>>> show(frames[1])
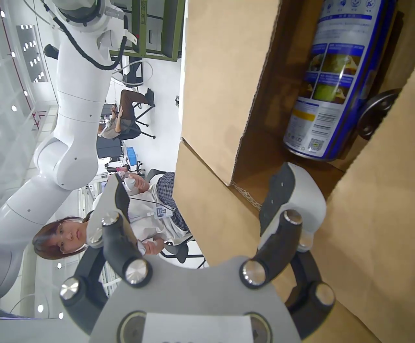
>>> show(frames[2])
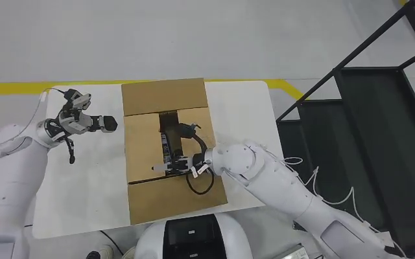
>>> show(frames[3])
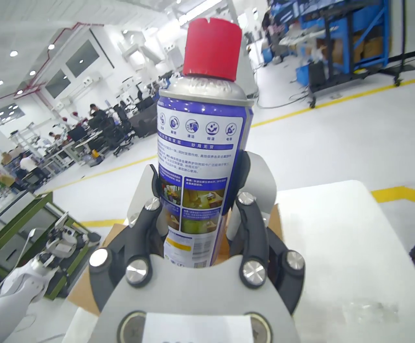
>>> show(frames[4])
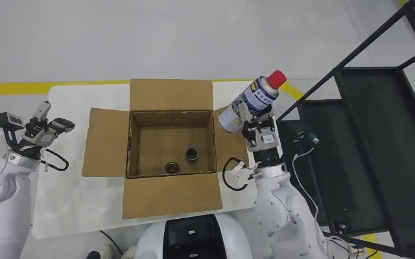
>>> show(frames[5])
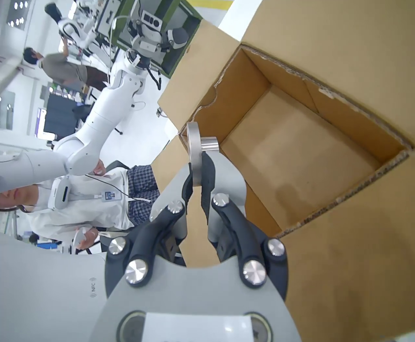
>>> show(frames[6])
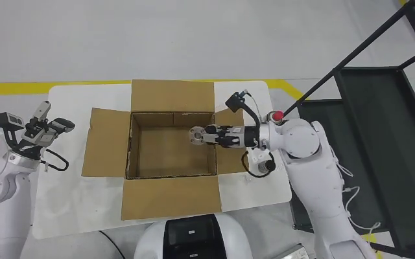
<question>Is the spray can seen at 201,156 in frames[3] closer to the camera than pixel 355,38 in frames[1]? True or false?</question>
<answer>True.</answer>
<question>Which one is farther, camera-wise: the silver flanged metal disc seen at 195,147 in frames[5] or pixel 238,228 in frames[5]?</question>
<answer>The silver flanged metal disc seen at 195,147 in frames[5].</answer>
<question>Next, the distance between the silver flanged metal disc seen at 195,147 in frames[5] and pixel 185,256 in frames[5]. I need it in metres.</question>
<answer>0.267m.</answer>
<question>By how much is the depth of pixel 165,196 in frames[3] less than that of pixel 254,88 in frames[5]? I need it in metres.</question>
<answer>0.275m.</answer>
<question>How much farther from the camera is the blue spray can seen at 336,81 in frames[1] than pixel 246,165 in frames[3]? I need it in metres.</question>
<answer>0.031m.</answer>
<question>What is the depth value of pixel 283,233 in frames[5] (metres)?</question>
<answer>0.215m.</answer>
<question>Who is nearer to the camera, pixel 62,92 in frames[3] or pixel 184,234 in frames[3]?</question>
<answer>Pixel 184,234 in frames[3].</answer>
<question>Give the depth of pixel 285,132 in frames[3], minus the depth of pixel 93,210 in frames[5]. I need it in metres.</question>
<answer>1.036m.</answer>
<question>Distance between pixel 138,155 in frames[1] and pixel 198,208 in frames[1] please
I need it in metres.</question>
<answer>4.415m.</answer>
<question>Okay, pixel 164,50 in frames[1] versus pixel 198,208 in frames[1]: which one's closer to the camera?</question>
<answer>Pixel 198,208 in frames[1].</answer>
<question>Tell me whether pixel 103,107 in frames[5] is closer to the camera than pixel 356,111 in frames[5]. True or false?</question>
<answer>False.</answer>
